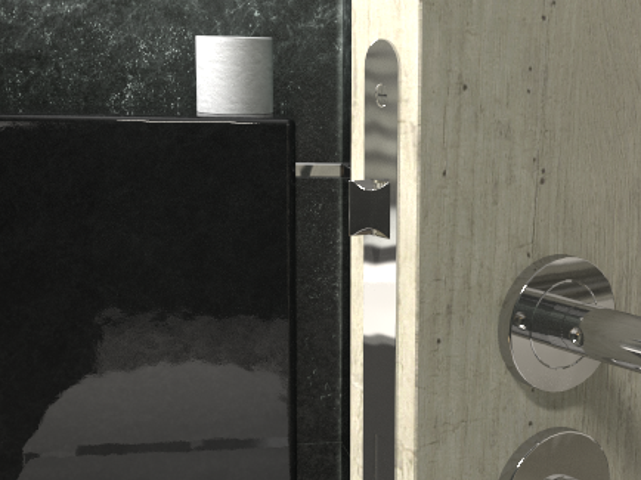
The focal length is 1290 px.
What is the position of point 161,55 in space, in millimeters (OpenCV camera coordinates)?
(-278, -336, 2480)

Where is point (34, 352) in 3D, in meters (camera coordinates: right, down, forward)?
(-0.46, 0.19, 2.32)

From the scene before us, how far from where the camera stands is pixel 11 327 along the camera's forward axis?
2312mm

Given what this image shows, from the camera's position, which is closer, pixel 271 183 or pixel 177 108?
pixel 271 183

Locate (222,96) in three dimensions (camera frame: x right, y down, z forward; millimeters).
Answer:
(-161, -246, 2309)

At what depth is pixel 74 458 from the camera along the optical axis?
7.72 feet

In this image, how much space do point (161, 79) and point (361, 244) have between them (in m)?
1.97

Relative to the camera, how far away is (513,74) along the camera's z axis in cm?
54

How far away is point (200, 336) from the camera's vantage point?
7.62 ft

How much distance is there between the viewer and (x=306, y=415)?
2600 millimetres

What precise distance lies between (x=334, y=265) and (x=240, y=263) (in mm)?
297

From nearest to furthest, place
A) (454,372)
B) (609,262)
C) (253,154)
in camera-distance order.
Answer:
(454,372) → (609,262) → (253,154)

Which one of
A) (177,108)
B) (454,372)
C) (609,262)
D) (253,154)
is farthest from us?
(177,108)

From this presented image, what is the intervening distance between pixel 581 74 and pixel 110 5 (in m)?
1.99

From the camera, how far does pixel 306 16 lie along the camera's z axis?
97.3 inches

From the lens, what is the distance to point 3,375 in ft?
7.63

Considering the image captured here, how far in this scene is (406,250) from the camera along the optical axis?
54 cm

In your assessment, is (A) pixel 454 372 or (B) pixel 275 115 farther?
(B) pixel 275 115

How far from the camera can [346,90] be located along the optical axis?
2.45 meters

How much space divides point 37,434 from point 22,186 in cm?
42

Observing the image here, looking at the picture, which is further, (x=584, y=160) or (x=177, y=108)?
(x=177, y=108)

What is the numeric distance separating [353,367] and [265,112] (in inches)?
70.2

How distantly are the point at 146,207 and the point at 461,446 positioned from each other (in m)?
1.76
